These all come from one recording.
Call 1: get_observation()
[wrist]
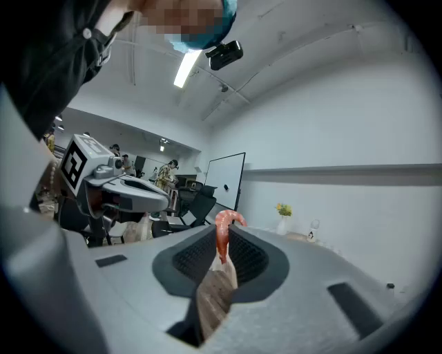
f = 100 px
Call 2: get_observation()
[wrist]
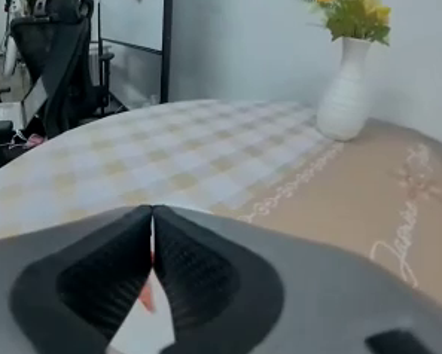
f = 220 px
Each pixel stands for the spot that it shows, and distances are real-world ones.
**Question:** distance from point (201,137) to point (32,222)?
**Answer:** approx. 0.31 metres

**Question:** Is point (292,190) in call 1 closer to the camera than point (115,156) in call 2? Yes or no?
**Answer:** no

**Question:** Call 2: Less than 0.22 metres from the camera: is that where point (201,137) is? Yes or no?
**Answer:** no

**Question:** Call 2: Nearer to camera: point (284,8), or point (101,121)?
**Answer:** point (101,121)

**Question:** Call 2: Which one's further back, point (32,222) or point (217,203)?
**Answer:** point (217,203)

